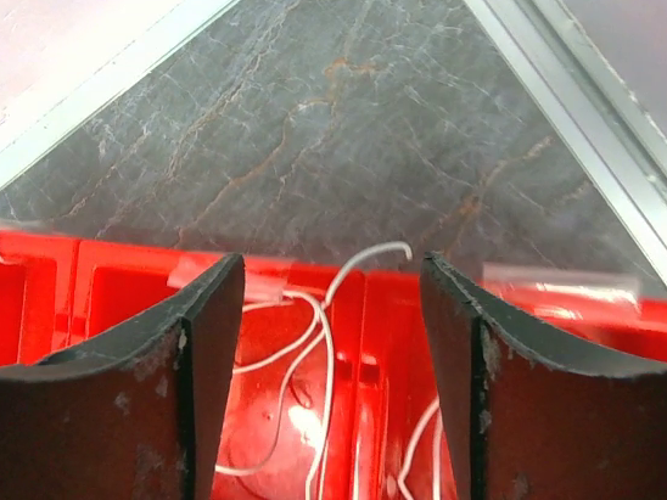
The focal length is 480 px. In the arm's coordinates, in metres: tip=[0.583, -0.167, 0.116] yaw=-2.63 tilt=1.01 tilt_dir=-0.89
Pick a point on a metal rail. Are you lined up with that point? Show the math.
Metal rail: pixel (559, 74)
Where the gripper would land, going straight down: (344, 266)
Error right in the image: about 0.096 m
Error up in the image: about 0.103 m
Image right, in the arm's axes = (cos(yaw), sin(yaw)) = (cos(-2.63), sin(-2.63)) = (-0.872, -0.490)
Image up, in the arm's axes = (-sin(yaw), cos(yaw)) = (0.490, -0.872)
Move = error right * image right + error up * image up = 0.096 * (-0.872, -0.490) + 0.103 * (0.490, -0.872) = (-0.033, -0.137) m
New position = tip + move = (0.583, -0.167) + (-0.033, -0.137) = (0.550, -0.304) m
Length of the move = sqrt((-0.033)^2 + (-0.137)^2) = 0.141 m
Lined up (within 0.02 m)? 0.141 >= 0.02, so no
